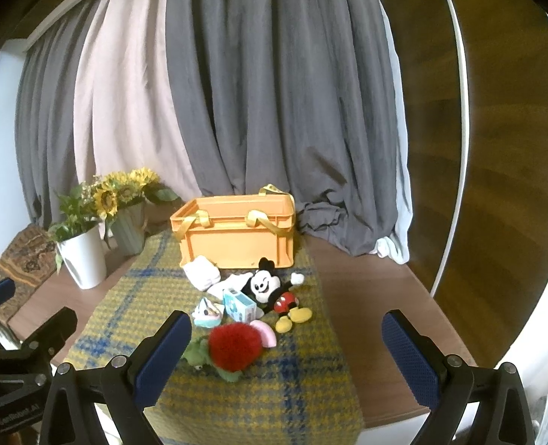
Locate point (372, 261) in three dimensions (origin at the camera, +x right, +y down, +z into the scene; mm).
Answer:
(268, 103, 583)

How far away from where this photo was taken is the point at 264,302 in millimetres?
416

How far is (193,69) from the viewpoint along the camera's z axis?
1.820 feet

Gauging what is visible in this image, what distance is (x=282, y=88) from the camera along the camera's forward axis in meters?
0.630

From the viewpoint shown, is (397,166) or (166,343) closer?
(166,343)

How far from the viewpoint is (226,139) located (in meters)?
0.671

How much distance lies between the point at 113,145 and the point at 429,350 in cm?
91.5

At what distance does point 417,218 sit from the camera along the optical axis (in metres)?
0.510

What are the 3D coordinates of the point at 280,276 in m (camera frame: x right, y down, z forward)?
(0.015, 0.124, 0.526)

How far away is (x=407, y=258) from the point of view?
547 mm

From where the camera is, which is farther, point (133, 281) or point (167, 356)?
point (133, 281)

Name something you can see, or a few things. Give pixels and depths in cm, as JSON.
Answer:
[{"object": "green plush", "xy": [198, 355], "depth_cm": 28.4}, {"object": "orange crate", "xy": [241, 240], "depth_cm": 53.3}, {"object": "desk", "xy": [369, 285], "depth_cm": 48.4}, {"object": "plaid cloth", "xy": [245, 398], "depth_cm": 24.2}]

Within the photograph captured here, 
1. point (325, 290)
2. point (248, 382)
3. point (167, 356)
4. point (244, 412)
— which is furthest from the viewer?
point (325, 290)

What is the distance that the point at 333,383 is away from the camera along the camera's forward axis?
257mm

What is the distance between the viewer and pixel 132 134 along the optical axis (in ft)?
2.200

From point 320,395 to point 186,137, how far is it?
2.486 ft

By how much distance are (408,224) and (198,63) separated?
2.504 feet

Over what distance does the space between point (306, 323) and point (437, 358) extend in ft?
1.149
